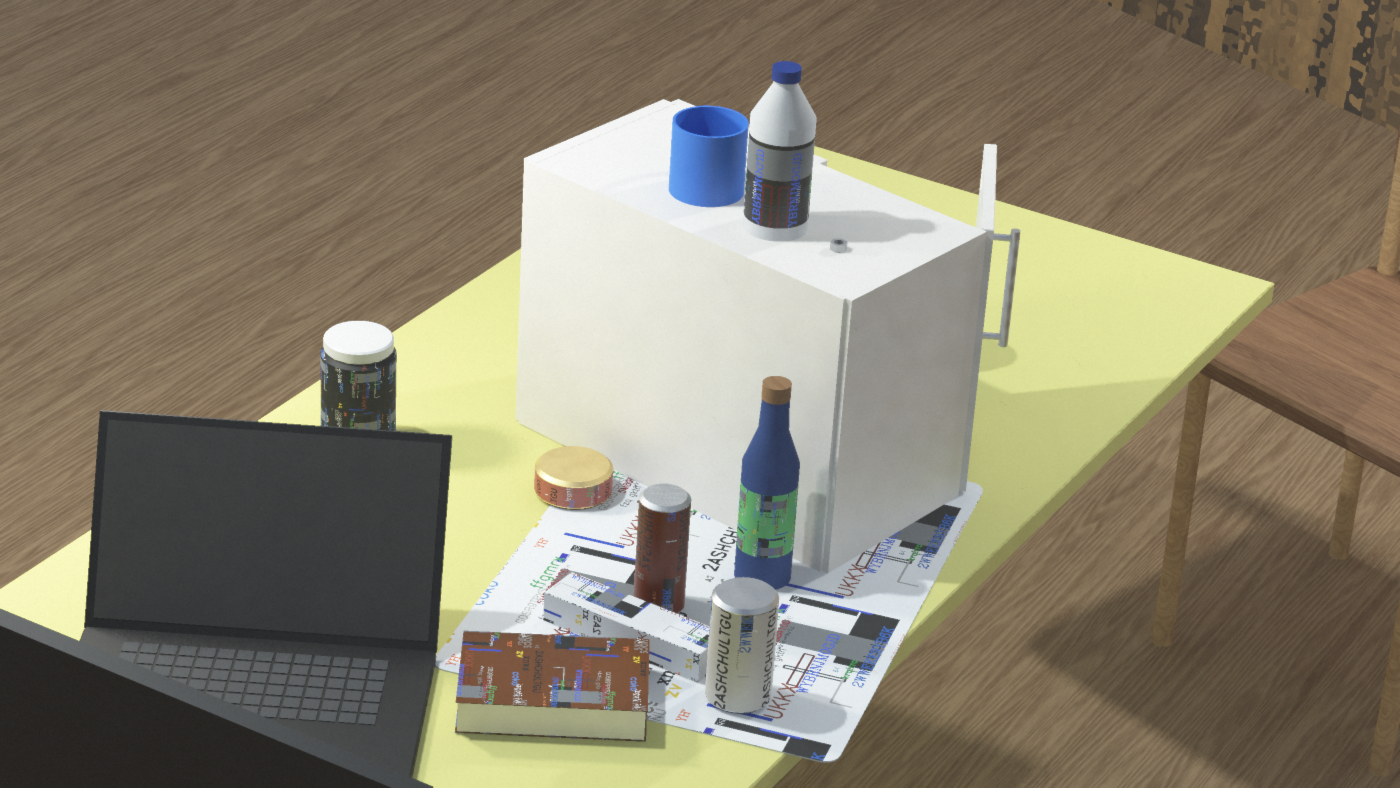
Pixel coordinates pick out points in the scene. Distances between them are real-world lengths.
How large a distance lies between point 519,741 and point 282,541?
1.064 ft

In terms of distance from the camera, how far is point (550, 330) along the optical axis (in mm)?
3744

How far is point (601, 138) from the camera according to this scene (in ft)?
12.264

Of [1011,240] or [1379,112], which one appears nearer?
[1011,240]

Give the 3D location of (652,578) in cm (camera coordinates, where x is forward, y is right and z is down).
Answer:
(347.0, -4.8, 18.7)

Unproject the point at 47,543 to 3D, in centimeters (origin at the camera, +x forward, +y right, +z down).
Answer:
(475.5, -90.9, 20.8)

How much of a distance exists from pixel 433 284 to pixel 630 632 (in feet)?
7.057

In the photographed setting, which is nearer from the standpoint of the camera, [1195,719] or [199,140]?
[1195,719]

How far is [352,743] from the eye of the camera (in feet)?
10.675

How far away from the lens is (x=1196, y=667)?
464.3cm

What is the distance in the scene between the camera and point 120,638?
3388mm

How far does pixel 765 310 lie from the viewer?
351.4 centimetres

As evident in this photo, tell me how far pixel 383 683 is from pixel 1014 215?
1.353m

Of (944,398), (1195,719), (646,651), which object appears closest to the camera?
(646,651)

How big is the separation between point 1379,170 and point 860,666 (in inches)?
115.17

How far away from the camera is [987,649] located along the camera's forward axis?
15.266ft

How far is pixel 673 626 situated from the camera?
11.226 ft

